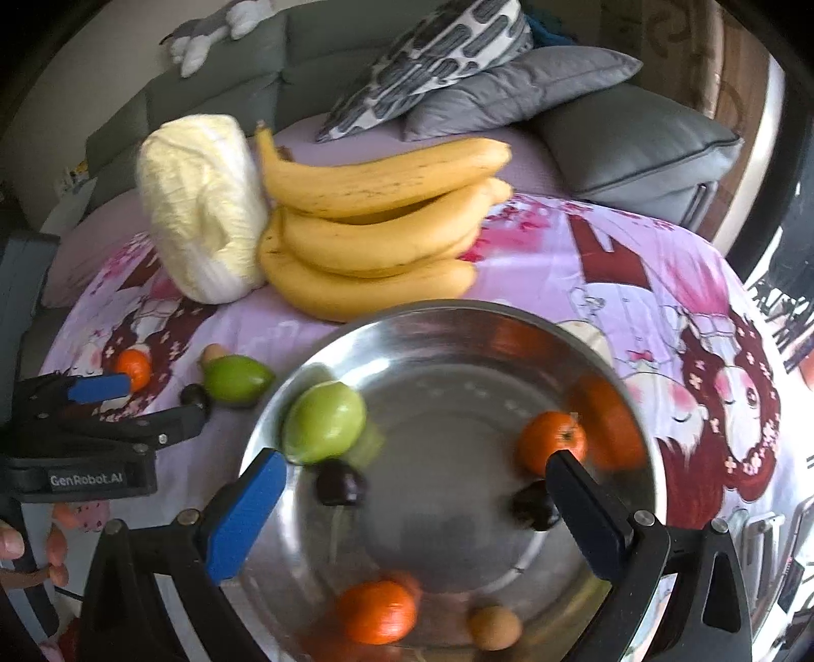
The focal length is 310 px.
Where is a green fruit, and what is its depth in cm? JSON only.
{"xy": [323, 423], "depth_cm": 15.8}
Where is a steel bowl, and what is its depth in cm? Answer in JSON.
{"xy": [451, 380], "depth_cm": 20.1}
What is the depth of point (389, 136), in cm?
42.5
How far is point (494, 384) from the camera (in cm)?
19.7
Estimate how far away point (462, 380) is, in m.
0.20
